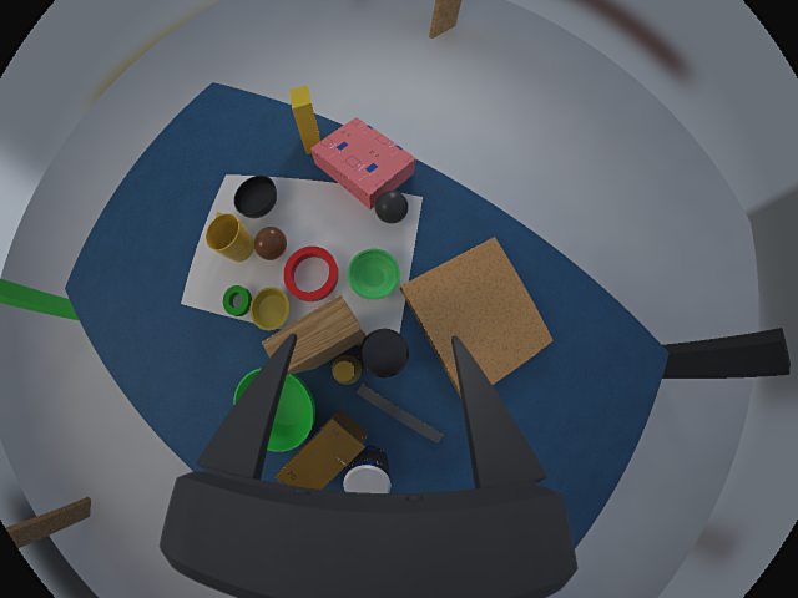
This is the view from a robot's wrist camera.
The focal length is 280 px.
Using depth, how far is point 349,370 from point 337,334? 0.100 m
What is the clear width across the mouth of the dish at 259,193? 0.095 m
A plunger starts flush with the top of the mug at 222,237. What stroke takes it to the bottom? 0.083 m
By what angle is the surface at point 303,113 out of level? 90 deg
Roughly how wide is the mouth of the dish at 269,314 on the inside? 0.075 m
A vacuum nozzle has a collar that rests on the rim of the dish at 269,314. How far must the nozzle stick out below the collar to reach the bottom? 0.016 m
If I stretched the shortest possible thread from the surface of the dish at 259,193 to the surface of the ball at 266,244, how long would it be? 0.052 m
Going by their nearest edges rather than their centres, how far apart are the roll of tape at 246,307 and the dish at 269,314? 0.008 m
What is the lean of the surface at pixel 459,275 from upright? 90 deg
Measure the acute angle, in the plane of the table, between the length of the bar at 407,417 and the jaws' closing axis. 34 deg
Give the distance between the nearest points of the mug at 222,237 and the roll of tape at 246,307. 0.053 m
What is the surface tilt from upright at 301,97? 90 deg
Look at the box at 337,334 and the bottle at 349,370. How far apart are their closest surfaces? 0.008 m
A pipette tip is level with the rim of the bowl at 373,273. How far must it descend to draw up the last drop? 0.026 m
